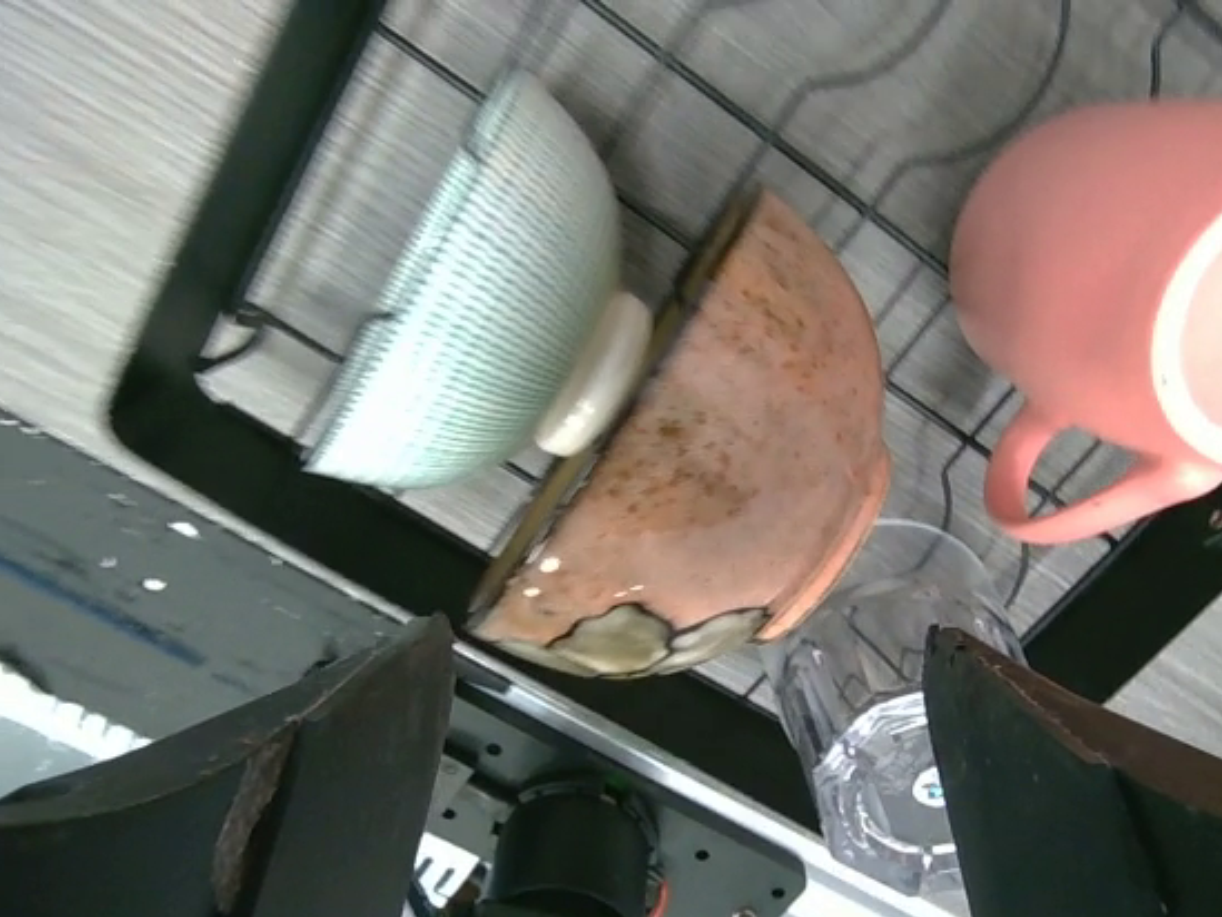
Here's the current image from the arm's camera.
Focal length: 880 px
1. If this photo were rotated 180 degrees, would the dish rack at x=864, y=110 end up right of centre?
no
2. Which side of the photo is the pink mug at x=1180, y=272 on, left or right?
right
3. Cropping away the half of the image with the pink mug at x=1180, y=272, which half would be kept, right or left?
left
